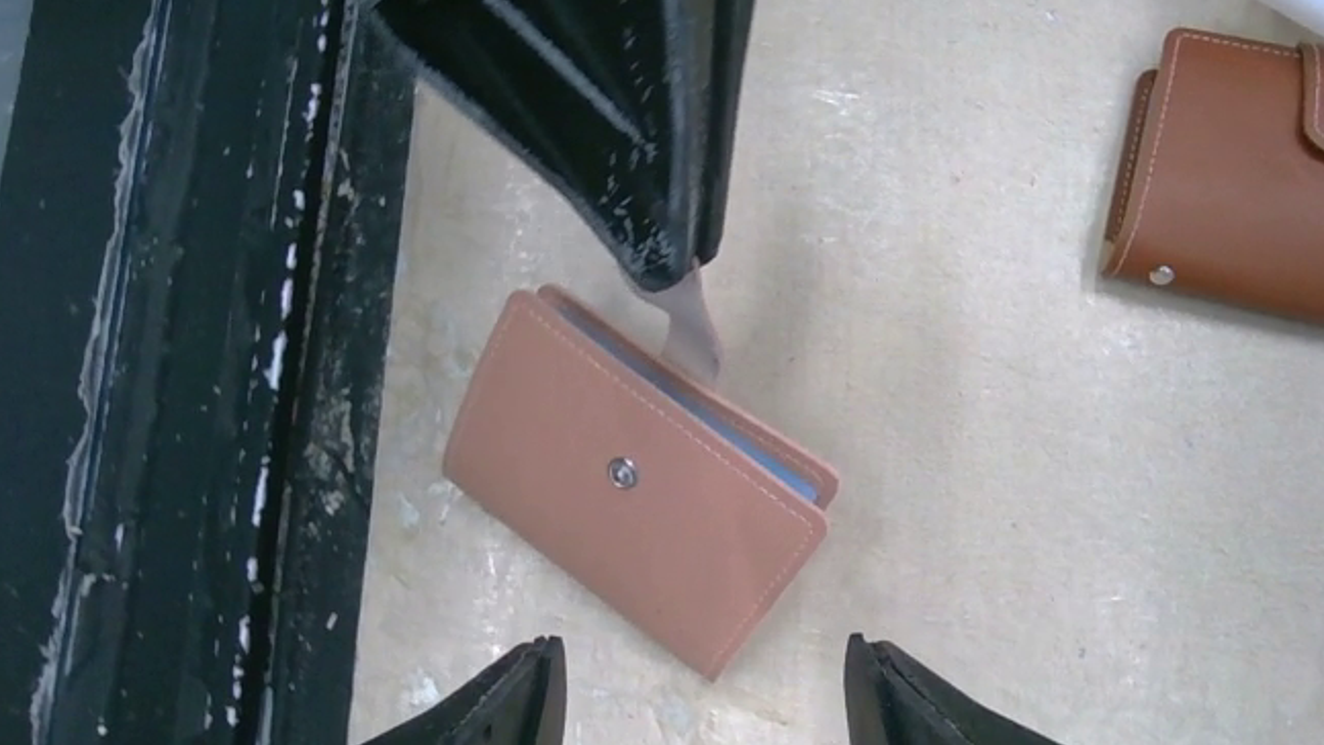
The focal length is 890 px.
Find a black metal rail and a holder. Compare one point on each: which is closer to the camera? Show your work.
Black metal rail: pixel (142, 371), depth ≈ 29.9 cm
Holder: pixel (623, 516), depth ≈ 24.7 cm
Depths: 24.7 < 29.9
Closer to the camera: holder
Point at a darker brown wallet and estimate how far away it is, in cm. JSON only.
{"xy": [1318, 179], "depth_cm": 25.6}
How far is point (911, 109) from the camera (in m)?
0.291
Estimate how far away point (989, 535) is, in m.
0.271
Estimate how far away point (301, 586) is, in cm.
29.2
